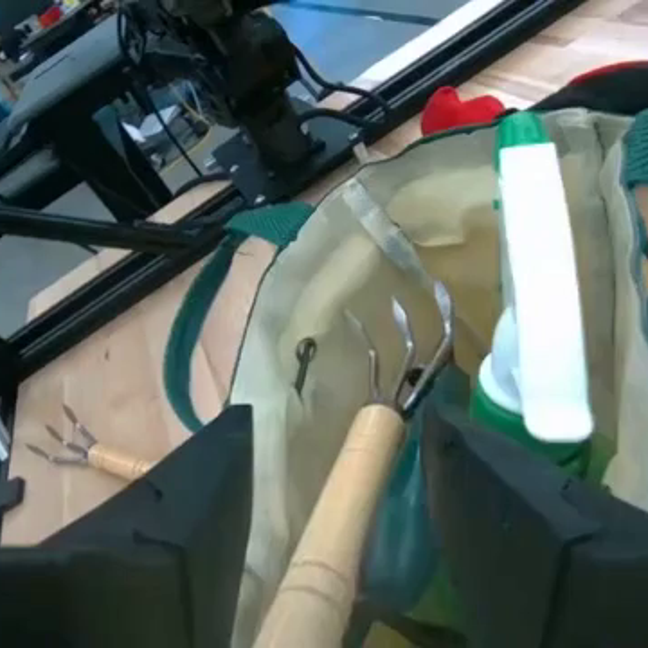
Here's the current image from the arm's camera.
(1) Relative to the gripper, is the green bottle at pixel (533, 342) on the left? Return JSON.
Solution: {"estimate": false}
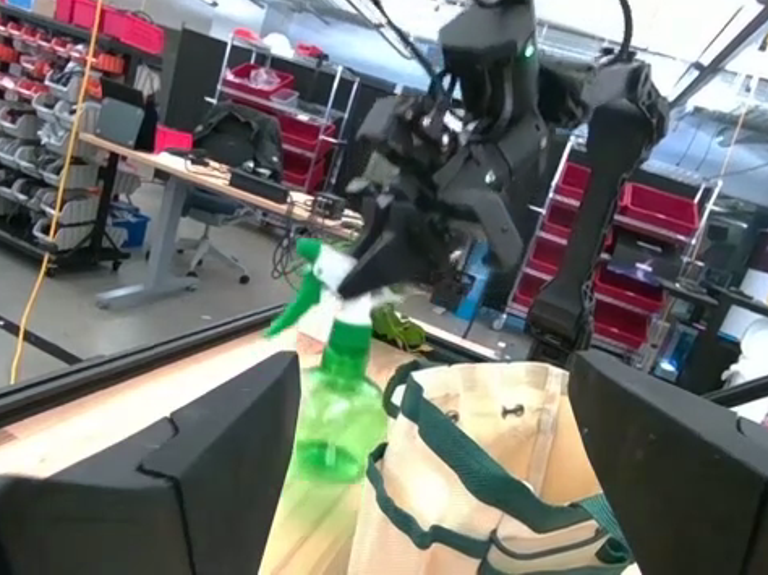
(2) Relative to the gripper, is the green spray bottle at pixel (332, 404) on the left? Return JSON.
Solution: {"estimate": true}
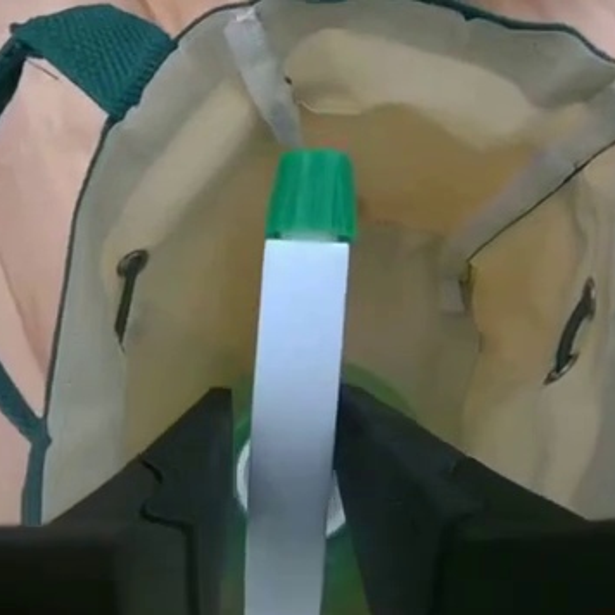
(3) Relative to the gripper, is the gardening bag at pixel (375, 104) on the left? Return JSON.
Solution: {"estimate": false}
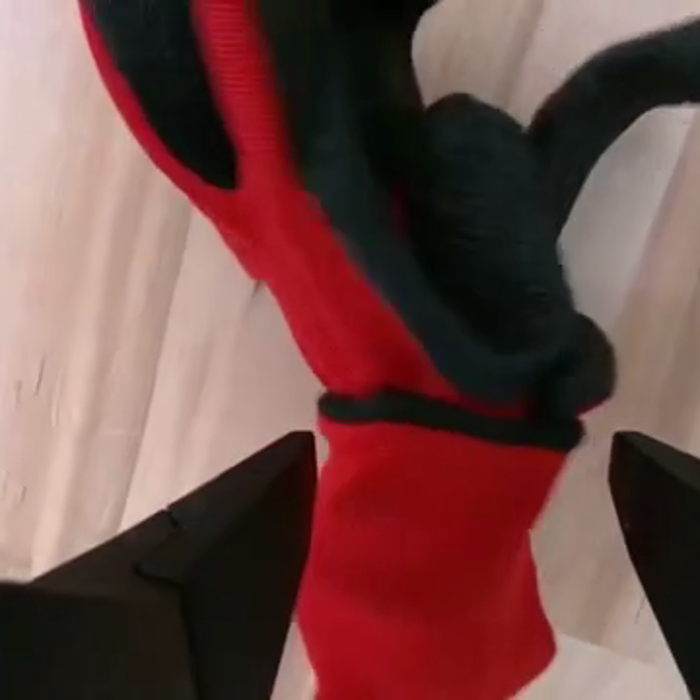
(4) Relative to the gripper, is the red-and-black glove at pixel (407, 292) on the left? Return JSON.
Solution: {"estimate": true}
